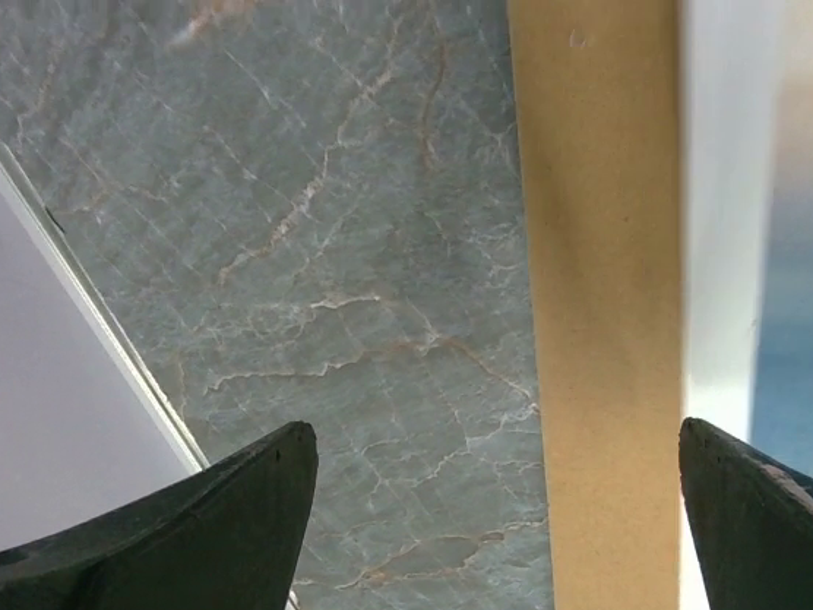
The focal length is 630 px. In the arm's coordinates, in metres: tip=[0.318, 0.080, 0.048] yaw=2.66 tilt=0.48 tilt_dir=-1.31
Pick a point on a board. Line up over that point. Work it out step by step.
Board: pixel (603, 366)
Where the gripper would land: (535, 360)
Error right in the image ≈ 0.019 m
Error up in the image ≈ 0.002 m
Image right, in the arm's axes = (cos(yaw), sin(yaw)) = (cos(2.66), sin(2.66)) = (-0.886, 0.463)
Image up, in the arm's axes = (-sin(yaw), cos(yaw)) = (-0.463, -0.886)
Move = error right × image right + error up × image up = 0.019 × (-0.886, 0.463) + 0.002 × (-0.463, -0.886) = (-0.018, 0.007) m
Target = tip + move = (0.318, 0.080) + (-0.018, 0.007) = (0.300, 0.087) m
Length of the move = √((-0.018)² + 0.007²) = 0.019 m
Lined up before the move (within 0.02 m)? 0.019 < 0.02, so yes
